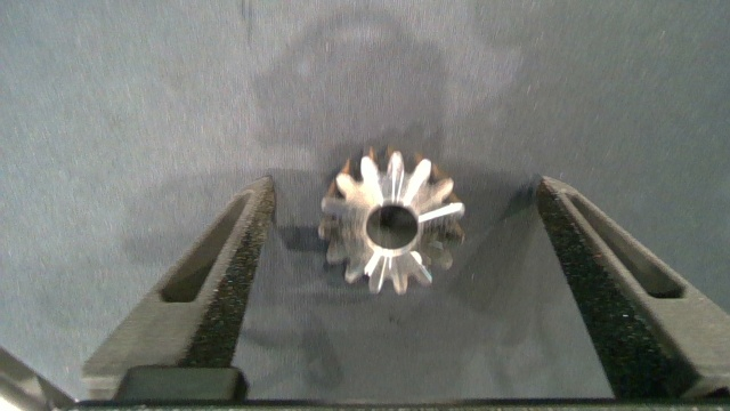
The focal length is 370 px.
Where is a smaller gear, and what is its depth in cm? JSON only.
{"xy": [389, 227], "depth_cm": 11.3}
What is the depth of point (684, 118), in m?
0.121
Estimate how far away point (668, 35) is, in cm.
11.4
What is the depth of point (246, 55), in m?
0.116
